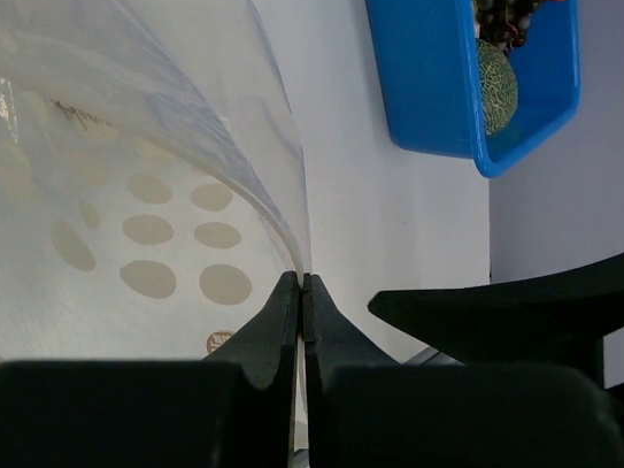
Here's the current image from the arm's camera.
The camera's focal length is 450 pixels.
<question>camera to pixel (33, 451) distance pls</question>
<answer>2.9 centimetres.</answer>
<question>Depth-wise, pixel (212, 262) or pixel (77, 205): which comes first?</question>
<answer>Pixel (77, 205).</answer>
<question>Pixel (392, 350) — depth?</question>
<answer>57.4 centimetres.</answer>
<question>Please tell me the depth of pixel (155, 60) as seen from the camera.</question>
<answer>33.2 centimetres.</answer>
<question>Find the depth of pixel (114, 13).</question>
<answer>31.3 centimetres.</answer>
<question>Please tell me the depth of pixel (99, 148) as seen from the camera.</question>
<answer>30.9 centimetres.</answer>
